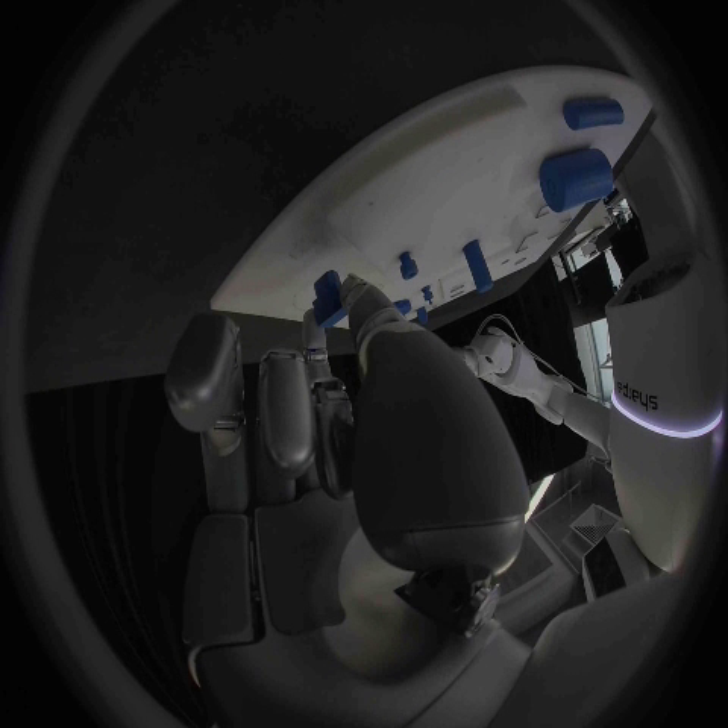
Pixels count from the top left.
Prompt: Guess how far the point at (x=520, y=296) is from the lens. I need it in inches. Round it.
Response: It's 48 in away.

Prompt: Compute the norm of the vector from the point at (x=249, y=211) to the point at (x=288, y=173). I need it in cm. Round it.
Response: Roughly 3 cm.

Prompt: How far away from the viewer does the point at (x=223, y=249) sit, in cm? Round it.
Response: I'd estimate 10 cm.

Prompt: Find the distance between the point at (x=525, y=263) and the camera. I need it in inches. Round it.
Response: 11 in from the camera.

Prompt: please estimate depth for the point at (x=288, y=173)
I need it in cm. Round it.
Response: It's about 8 cm away.

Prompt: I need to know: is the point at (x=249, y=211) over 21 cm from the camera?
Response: no

